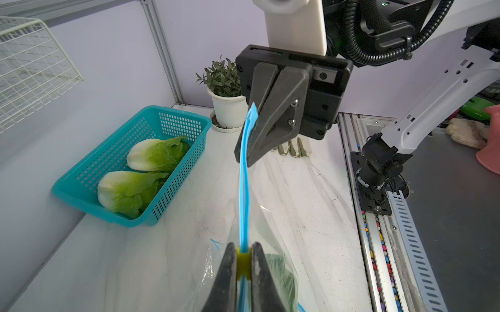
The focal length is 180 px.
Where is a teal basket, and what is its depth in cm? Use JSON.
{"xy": [157, 122], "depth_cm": 64.3}
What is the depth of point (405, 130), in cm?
37.7
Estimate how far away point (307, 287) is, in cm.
36.6
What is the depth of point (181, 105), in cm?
81.3
